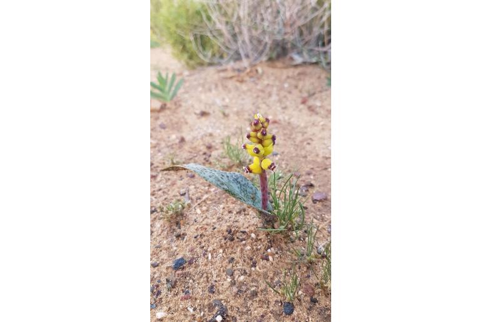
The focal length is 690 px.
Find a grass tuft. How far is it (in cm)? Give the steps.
Position in the image: (287, 207)
Edges: (286, 179), (288, 231)
Size in pixels = √((288 − 286)² + (231 − 179)²) = 52 px
Actual size ≈ 5.3 cm
Distance = focal length × actual size / size in pixels = 690 × 5.3 / 52 = 70.3 cm
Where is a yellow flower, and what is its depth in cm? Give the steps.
Position in the image: (260, 145)
Edges: (259, 174), (260, 113)
Size in pixels = √((260 − 259)² + (174 − 113)²) = 61 px
Actual size ≈ 5.7 cm
Distance = focal length × actual size / size in pixels = 690 × 5.7 / 61 = 64.5 cm
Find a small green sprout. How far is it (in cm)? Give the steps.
Position in the image: (165, 87)
Edges: (151, 95), (181, 78)
Size in pixels = √((181 − 151)² + (95 − 78)²) = 34 px
Actual size ≈ 5.3 cm
Distance = focal length × actual size / size in pixels = 690 × 5.3 / 34 = 107.6 cm
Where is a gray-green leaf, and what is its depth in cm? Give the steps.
Position in the image: (227, 183)
Edges: (162, 169), (271, 207)
Size in pixels = √((271 − 162)² + (207 − 169)²) = 115 px
Actual size ≈ 11.6 cm
Distance = focal length × actual size / size in pixels = 690 × 11.6 / 115 = 69.6 cm
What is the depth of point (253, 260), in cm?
68.1
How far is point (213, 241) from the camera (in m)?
0.707
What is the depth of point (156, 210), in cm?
77.3
